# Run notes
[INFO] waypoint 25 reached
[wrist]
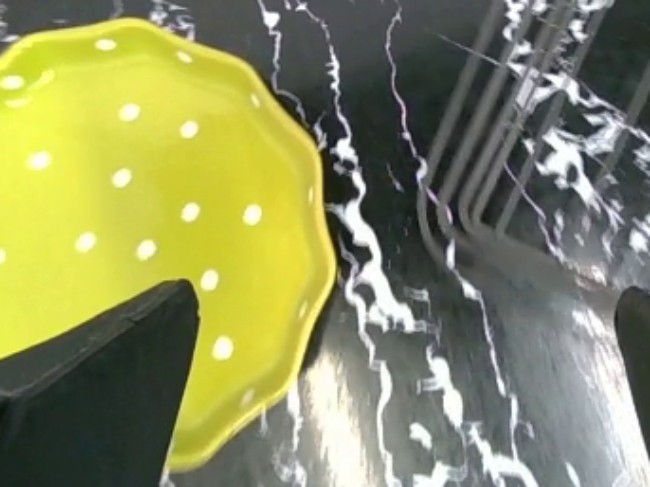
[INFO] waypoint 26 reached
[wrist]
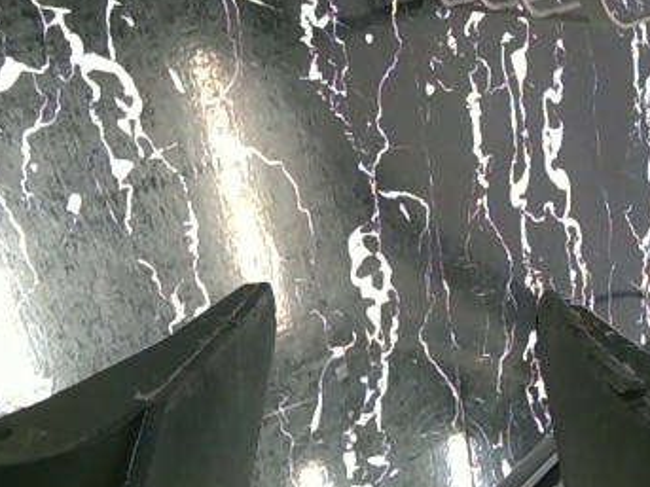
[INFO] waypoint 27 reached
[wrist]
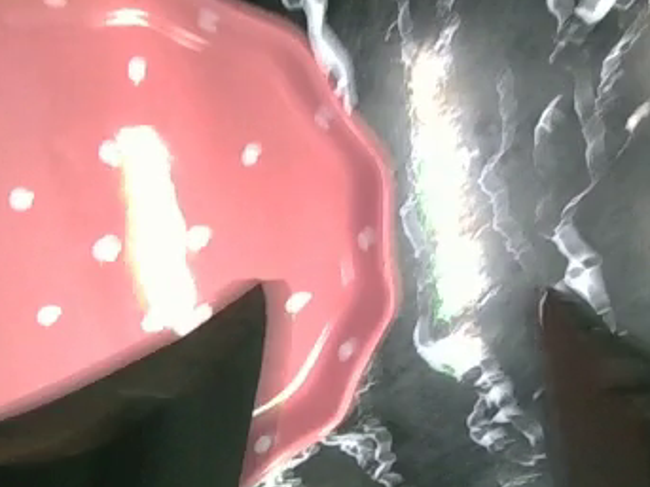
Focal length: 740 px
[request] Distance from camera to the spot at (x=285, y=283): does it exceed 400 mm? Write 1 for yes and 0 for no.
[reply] 0
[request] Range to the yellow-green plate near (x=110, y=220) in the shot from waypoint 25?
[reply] 346 mm
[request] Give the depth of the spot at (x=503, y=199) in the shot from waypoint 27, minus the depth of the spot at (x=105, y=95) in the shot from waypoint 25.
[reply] -54 mm
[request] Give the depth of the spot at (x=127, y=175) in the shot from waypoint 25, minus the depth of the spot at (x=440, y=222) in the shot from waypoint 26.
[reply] -54 mm
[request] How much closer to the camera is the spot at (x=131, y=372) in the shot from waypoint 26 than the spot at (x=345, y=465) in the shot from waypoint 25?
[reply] 239 mm
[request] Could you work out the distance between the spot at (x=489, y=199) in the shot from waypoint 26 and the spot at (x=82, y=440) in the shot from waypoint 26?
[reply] 370 mm
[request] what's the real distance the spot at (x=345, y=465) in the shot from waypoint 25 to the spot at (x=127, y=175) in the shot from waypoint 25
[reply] 163 mm
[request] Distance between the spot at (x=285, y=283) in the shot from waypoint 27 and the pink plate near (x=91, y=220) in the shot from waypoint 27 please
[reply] 72 mm
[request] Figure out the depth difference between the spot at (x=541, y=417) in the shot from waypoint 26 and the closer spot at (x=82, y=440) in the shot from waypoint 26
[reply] 417 mm
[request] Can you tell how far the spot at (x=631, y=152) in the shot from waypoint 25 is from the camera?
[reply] 311 mm
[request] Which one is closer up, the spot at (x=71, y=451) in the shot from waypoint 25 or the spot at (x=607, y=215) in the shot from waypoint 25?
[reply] the spot at (x=71, y=451) in the shot from waypoint 25
